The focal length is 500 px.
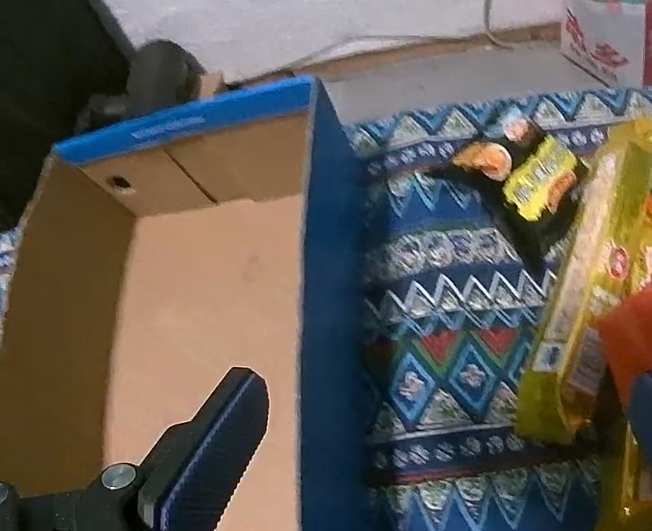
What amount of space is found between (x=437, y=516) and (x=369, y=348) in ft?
0.364

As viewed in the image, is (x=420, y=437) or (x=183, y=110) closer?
(x=420, y=437)

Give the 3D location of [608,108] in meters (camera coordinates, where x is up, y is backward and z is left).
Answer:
(0.117, -0.314, -0.206)

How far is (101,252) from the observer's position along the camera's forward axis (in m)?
0.385

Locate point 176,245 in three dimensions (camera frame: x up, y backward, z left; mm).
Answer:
(15, -400, 124)

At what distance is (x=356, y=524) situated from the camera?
0.240 metres

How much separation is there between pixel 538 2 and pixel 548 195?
2.369 ft

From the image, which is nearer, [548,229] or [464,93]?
[548,229]

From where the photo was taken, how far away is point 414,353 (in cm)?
29.1

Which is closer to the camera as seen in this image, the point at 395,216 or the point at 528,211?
the point at 528,211

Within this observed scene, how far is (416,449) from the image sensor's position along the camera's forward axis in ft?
0.866

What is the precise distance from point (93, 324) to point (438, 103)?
0.716 m

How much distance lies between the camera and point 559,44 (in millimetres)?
830

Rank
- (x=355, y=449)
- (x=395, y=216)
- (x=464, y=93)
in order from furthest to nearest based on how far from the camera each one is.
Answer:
(x=464, y=93), (x=395, y=216), (x=355, y=449)

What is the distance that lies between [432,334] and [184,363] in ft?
0.598

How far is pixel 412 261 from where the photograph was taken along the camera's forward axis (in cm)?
31.5

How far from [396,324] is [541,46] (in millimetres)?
799

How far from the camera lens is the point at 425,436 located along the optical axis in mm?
266

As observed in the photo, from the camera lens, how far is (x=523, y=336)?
11.02 inches

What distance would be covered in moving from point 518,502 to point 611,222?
0.169 m

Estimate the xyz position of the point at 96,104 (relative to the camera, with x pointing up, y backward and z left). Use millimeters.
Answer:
(275, -810, 433)

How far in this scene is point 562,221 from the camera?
279 millimetres

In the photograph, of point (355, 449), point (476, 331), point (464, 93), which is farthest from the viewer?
point (464, 93)
